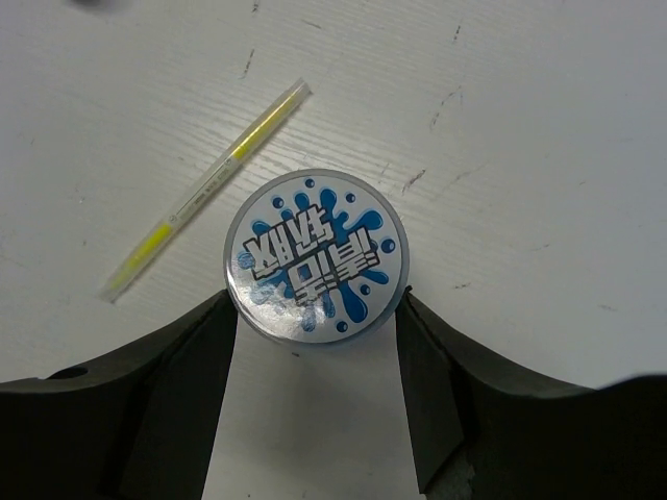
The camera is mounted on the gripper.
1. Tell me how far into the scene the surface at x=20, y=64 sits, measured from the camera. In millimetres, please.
Depth: 215 millimetres.
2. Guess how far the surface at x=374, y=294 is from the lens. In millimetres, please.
The depth is 136 millimetres.
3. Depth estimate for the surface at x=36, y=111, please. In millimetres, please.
Estimated at 215 millimetres.
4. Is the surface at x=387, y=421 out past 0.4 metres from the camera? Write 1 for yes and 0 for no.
0
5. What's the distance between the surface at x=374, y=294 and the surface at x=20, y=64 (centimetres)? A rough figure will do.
Approximately 23 centimetres.
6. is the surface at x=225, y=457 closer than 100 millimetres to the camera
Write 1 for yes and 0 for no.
0
